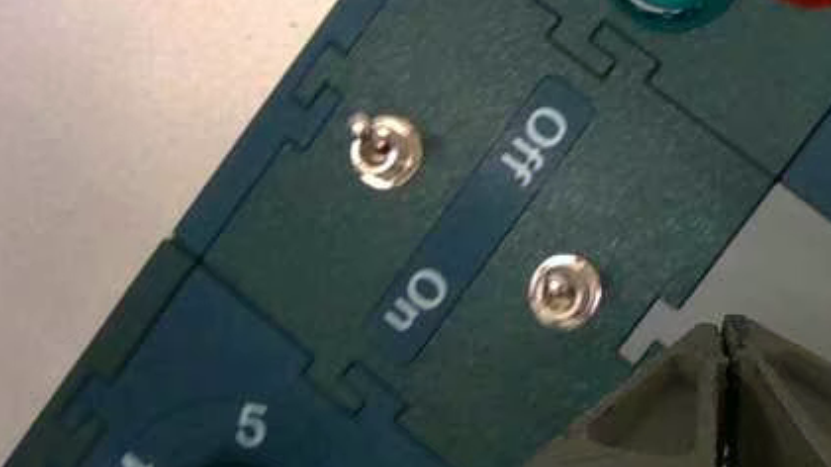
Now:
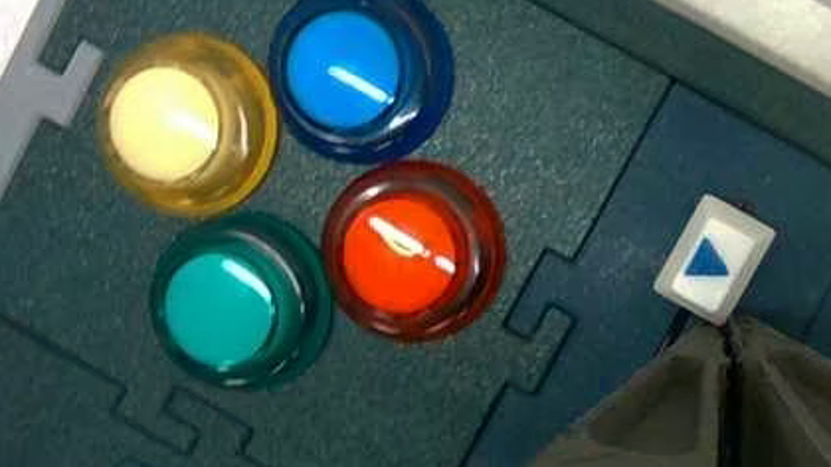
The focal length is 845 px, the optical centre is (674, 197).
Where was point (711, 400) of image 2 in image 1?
on the gripper
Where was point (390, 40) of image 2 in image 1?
out of view
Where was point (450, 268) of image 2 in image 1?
out of view
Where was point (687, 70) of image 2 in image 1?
out of view
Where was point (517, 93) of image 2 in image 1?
out of view
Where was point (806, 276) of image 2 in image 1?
out of view
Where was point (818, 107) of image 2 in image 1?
out of view
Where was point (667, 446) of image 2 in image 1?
on the gripper
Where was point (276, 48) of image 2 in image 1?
out of view
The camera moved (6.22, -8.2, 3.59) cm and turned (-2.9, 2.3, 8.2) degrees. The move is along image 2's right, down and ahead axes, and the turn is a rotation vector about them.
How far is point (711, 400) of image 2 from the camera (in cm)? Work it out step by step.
Match in image 1: it moves with the camera, so can't triangulate
Depth by eye ~ 10.1 cm
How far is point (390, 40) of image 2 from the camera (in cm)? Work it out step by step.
Match in image 1: out of view, so can't triangulate
Depth by eye ~ 14.2 cm
